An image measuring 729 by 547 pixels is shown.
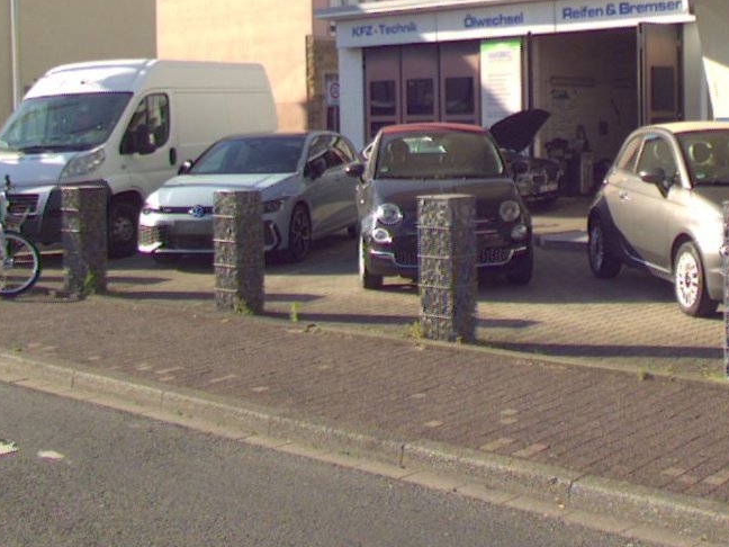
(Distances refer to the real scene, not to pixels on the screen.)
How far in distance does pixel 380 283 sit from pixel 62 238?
466 centimetres

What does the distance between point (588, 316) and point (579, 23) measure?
12.9 metres

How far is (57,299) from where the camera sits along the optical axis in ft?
36.1

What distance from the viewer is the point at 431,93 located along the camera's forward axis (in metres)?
27.1

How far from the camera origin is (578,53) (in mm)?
23513

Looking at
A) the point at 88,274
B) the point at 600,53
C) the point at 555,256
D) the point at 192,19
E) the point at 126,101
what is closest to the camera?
the point at 88,274

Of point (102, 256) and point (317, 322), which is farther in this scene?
point (102, 256)

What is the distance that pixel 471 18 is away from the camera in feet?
72.6

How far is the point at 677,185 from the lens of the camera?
8957mm

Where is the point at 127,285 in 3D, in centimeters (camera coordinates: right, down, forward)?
(-239, 10, 1177)

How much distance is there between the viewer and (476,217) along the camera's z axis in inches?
306

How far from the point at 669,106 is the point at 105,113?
981 centimetres

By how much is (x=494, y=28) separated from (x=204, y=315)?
13845 mm

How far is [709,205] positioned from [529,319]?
1.65 meters

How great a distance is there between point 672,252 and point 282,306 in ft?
11.1

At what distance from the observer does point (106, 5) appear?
34.7 meters

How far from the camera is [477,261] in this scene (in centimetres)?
781

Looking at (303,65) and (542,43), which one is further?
(303,65)

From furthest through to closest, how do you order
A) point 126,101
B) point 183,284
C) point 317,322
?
point 126,101
point 183,284
point 317,322

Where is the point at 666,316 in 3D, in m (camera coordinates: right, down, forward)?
(2.38, 0.33, 8.73)

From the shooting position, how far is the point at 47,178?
13.4 metres

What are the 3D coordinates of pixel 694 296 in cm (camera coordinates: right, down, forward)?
(257, 18, 859)

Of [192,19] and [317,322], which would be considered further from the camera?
[192,19]
